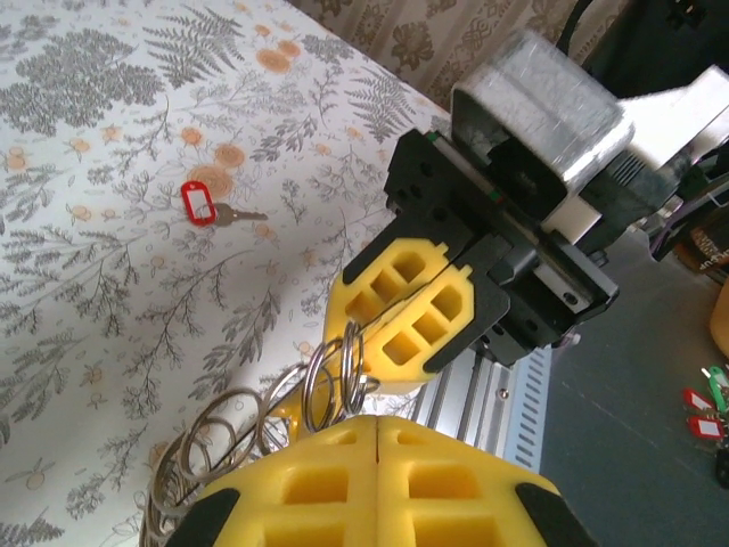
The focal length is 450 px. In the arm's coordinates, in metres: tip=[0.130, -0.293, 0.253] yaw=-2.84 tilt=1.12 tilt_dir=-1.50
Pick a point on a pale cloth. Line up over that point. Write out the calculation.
Pale cloth: pixel (103, 285)
Spot straight below the gripper: (216, 535)
Gap right in the picture ≈ -0.109 m
Gap up in the picture ≈ 0.153 m
Picture right, in the arm's axes = (cos(yaw), sin(yaw)) = (cos(-2.84), sin(-2.84)) = (-0.955, -0.297)
Picture up, in the arm's axes = (-sin(yaw), cos(yaw)) = (0.297, -0.955)
Move = gap right · picture right + gap up · picture up = -0.109 · (-0.955, -0.297) + 0.153 · (0.297, -0.955) = (0.150, -0.114) m
Target = tip + move = (0.130, -0.293) + (0.150, -0.114) = (0.280, -0.407) m
Length of the move = √(0.150² + (-0.114)²) = 0.188 m
Lined up to begin with (within 0.02 m)? 0.188 ≥ 0.02, so no
